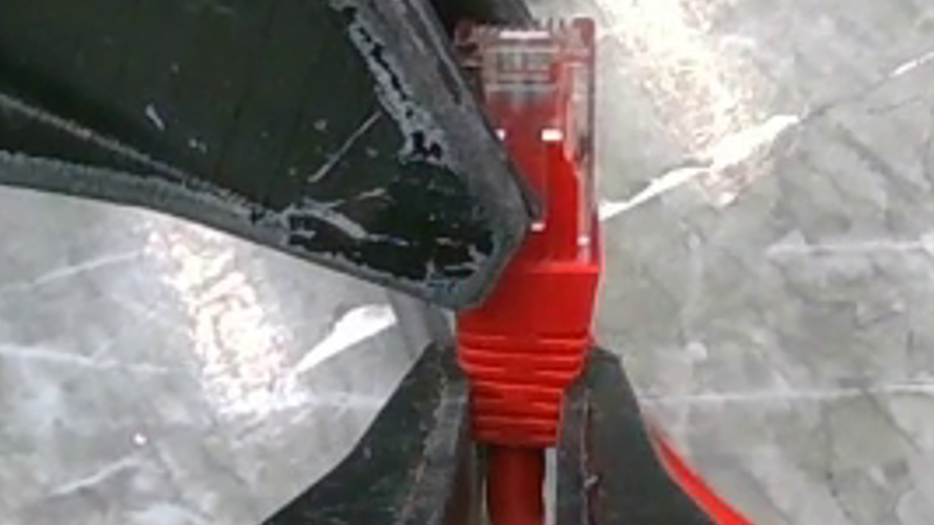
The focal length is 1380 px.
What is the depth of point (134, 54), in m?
0.11
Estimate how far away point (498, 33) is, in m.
0.12
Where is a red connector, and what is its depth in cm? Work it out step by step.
Location: (522, 348)
Opposite edges: (466, 373), (578, 374)
Apparent size = √((578 − 466)² + (374 − 373)²) = 112 px
Physical size ≈ 1.0 cm
Distance = focal length × physical size / apparent size = 1380 × 1.0 / 112 = 12.3 cm
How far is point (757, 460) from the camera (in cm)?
27.4
